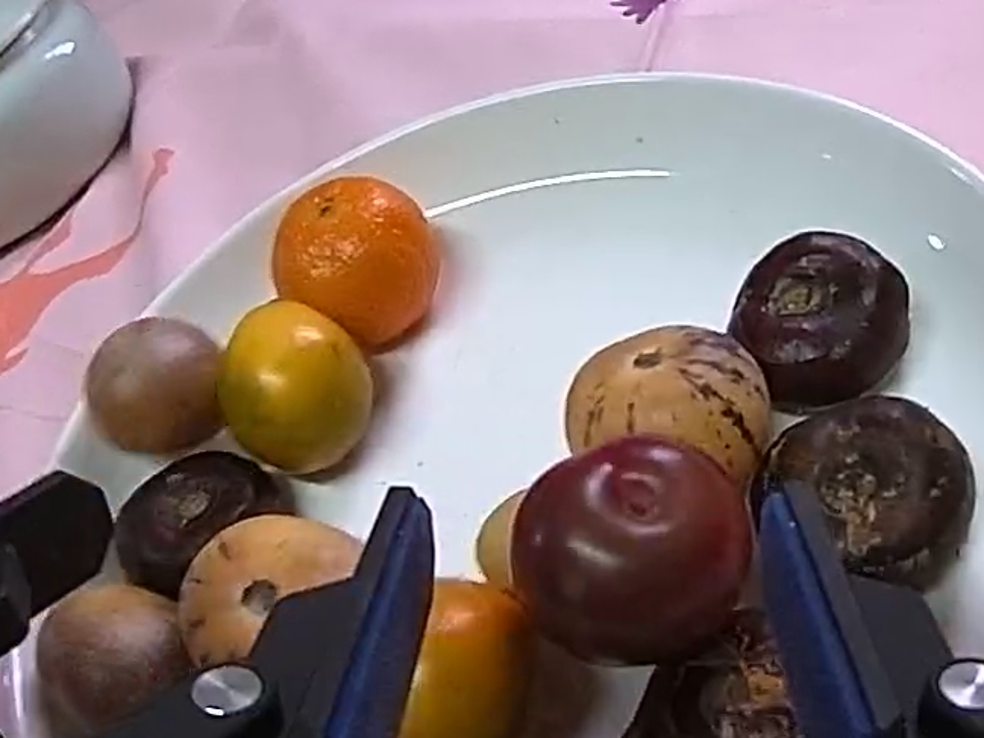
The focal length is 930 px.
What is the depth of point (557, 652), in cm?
17.8
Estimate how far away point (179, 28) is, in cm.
44.1
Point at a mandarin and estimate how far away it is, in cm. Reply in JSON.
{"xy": [358, 258], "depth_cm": 23.1}
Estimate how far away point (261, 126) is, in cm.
34.5
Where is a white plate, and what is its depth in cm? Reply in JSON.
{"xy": [616, 228], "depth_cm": 25.2}
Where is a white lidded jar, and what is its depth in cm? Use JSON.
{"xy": [2, 121], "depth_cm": 32.8}
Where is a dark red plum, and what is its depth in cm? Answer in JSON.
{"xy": [631, 569], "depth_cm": 14.0}
